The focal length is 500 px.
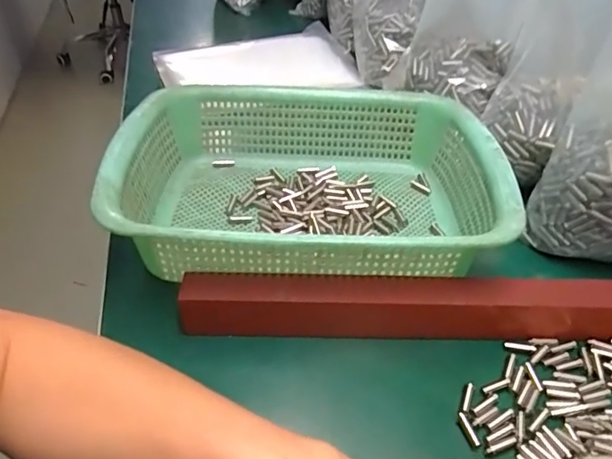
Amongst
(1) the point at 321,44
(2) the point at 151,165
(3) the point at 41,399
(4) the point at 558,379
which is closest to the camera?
(3) the point at 41,399

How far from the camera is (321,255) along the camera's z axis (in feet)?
1.096

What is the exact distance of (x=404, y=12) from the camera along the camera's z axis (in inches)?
25.13

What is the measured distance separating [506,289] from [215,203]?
256 mm

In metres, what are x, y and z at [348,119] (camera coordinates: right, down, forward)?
(0.041, -0.106, 0.487)

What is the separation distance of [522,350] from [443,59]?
317mm

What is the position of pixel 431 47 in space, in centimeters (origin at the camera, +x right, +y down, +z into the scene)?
(13.4, -19.6, 53.9)

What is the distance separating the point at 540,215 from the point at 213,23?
688 millimetres

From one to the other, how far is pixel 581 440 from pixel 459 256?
130 mm

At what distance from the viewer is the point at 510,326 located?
0.358m

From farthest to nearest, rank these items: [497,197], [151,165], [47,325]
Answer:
[151,165] > [497,197] > [47,325]

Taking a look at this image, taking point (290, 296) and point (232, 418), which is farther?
point (290, 296)

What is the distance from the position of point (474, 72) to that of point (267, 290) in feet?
1.122

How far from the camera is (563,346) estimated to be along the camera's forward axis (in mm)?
351

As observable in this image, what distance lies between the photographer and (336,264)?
1.129ft

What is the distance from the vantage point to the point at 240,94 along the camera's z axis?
47.5 cm

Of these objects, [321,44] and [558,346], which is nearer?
[558,346]

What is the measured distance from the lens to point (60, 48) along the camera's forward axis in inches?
88.65

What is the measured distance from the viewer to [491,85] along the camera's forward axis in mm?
529

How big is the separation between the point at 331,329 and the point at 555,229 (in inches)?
8.07

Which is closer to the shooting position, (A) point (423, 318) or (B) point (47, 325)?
(B) point (47, 325)

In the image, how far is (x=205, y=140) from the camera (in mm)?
489

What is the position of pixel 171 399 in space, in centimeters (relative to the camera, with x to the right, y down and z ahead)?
(-7.0, 8.9, 26.2)
